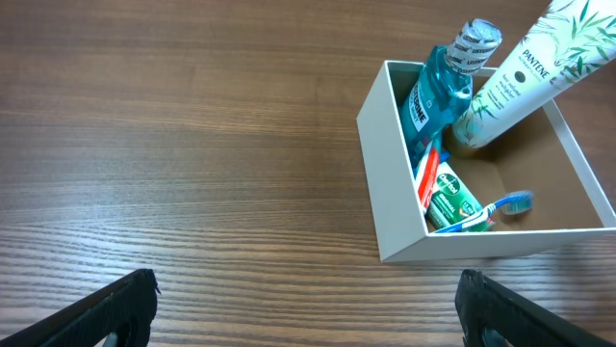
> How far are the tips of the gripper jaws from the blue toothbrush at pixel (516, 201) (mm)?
~343 millimeters
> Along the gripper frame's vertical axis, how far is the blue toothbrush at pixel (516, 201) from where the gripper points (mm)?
down: 108 millimeters
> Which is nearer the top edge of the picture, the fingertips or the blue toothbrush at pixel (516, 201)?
the blue toothbrush at pixel (516, 201)
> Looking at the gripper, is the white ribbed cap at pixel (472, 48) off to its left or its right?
right
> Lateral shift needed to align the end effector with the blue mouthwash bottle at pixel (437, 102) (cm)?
right: 11.7 centimeters
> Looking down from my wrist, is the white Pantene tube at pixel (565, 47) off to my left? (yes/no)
no
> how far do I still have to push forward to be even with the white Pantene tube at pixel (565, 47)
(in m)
~0.213 meters
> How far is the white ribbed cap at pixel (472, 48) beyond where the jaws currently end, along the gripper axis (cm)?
~19.3 centimeters
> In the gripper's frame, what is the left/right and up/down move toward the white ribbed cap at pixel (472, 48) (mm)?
right: 130 millimeters, then up: 54 millimeters
